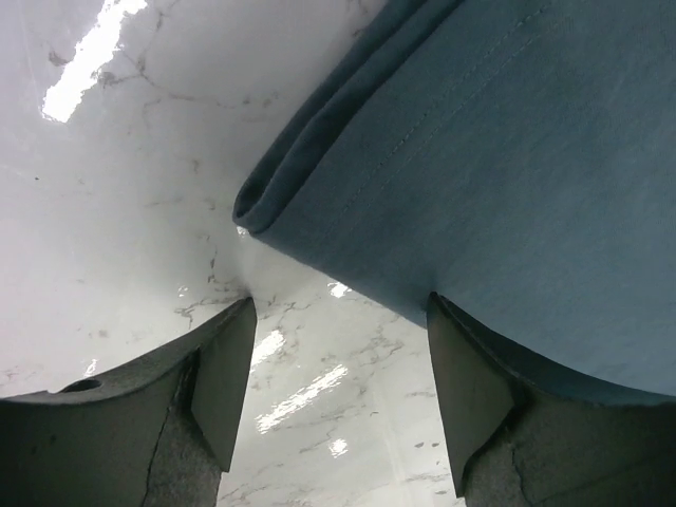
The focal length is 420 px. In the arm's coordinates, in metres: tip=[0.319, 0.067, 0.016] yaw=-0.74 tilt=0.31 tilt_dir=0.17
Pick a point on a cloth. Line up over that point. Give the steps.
Cloth: pixel (482, 157)
Going straight down, the gripper lands at: (335, 293)
Error right in the image ≈ 0.046 m
Error up in the image ≈ 0.052 m
Image right, in the arm's axes = (cos(yaw), sin(yaw)) = (cos(-0.74), sin(-0.74)) = (0.738, -0.674)
Image up, in the arm's axes = (-sin(yaw), cos(yaw)) = (0.674, 0.738)
Move = error right · image right + error up · image up = 0.046 · (0.738, -0.674) + 0.052 · (0.674, 0.738) = (0.069, 0.007) m
Target = tip + move = (0.319, 0.067) + (0.069, 0.007) = (0.388, 0.074) m
Length of the move = √(0.069² + 0.007²) = 0.069 m
Lined up to begin with (within 0.02 m)? 0.069 ≥ 0.02, so no
